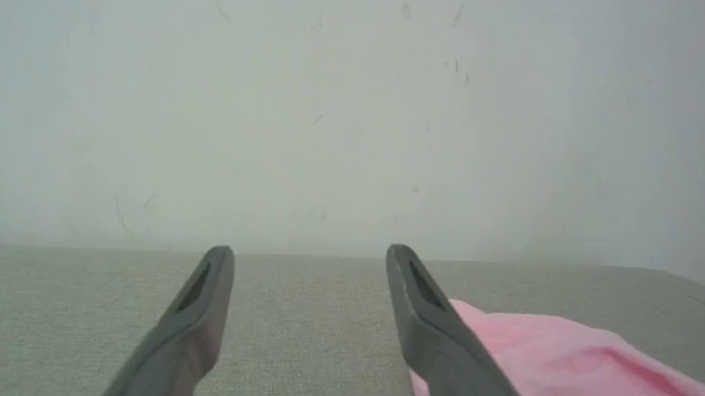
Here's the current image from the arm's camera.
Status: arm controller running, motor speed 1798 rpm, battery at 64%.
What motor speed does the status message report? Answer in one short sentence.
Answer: The reported motor speed is 1798 rpm.
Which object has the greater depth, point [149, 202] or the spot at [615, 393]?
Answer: point [149, 202]
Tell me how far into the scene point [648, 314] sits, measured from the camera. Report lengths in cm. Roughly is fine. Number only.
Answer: 43
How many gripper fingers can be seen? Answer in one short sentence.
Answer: Two gripper fingers can be seen.
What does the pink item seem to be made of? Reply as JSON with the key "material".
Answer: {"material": "fabric"}
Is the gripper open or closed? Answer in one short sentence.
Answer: The gripper is open.
